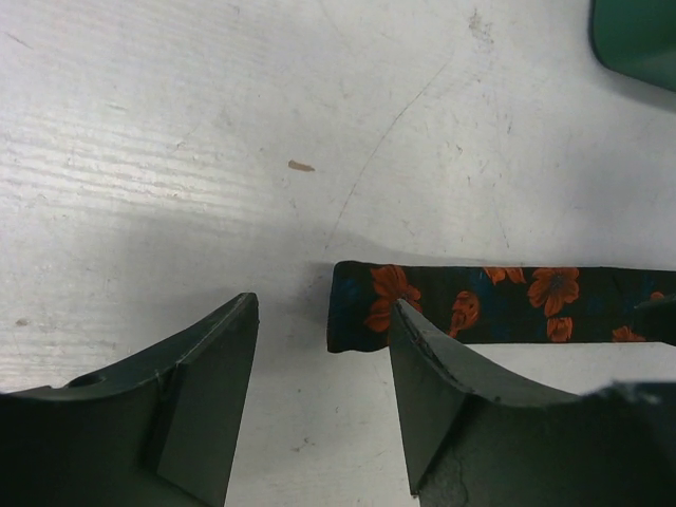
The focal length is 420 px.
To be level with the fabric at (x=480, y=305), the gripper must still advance 4 centimetres.
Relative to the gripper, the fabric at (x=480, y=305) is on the right.
